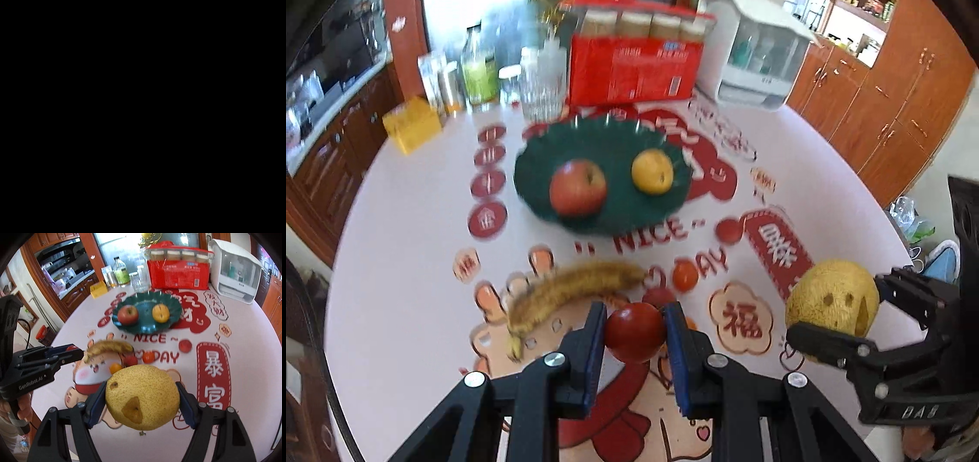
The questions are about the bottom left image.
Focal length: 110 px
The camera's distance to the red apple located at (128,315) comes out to 11.6 in.
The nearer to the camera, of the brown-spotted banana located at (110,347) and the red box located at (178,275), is the brown-spotted banana.
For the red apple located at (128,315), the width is 2.5 in.
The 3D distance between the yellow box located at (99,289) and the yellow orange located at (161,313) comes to 18.3 in.
